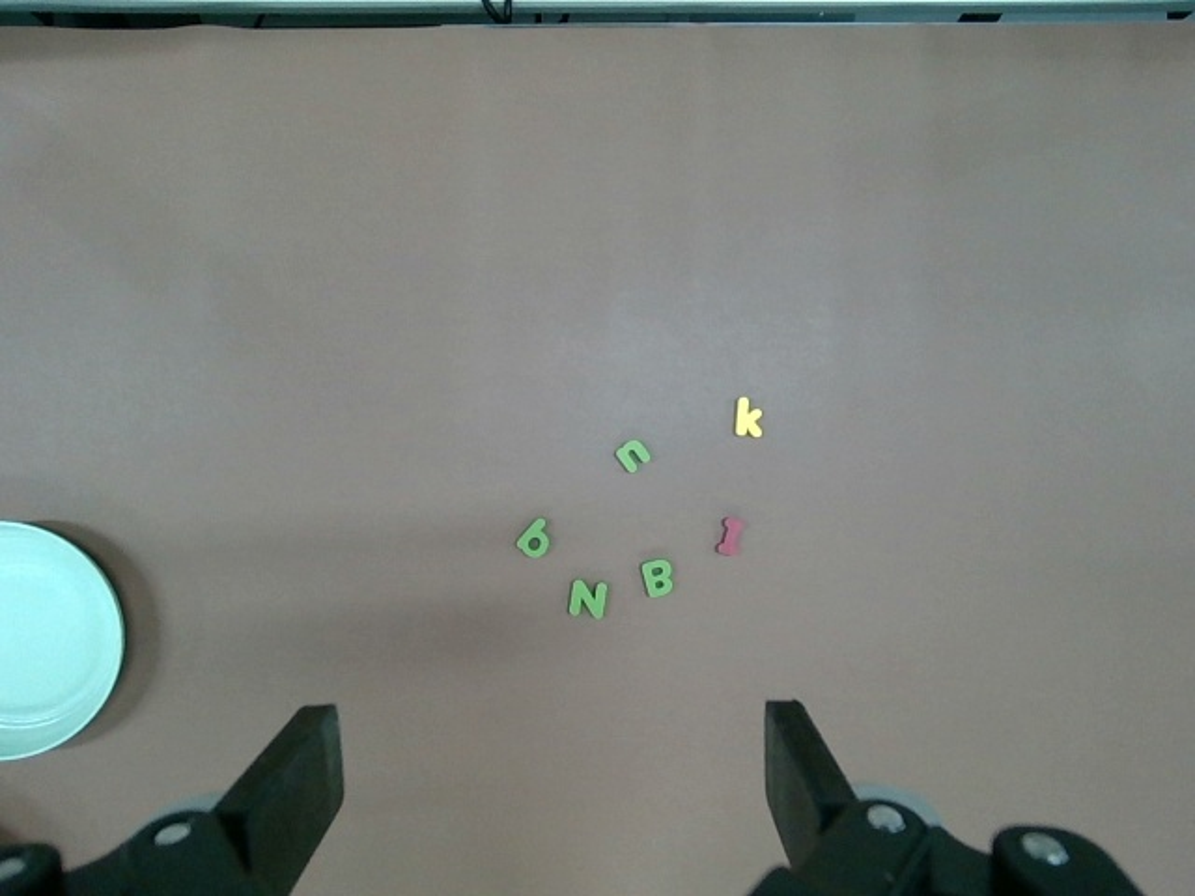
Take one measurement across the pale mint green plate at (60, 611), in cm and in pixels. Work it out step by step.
Physical size: about 17.2 cm
Edges: (61, 538), (61, 743)
Size in the image = 743 - 538 = 205 px
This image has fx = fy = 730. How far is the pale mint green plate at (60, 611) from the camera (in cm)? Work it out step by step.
Distance = focal length * physical size / size in the image = 730 * 17.2 / 205 = 61.2 cm
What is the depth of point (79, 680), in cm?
61.0
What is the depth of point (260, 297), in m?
0.62
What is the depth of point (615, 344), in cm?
62.9
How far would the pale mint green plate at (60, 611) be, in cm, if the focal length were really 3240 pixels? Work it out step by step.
Distance = focal length * physical size / size in the image = 3240 * 17.2 / 205 = 271.8 cm
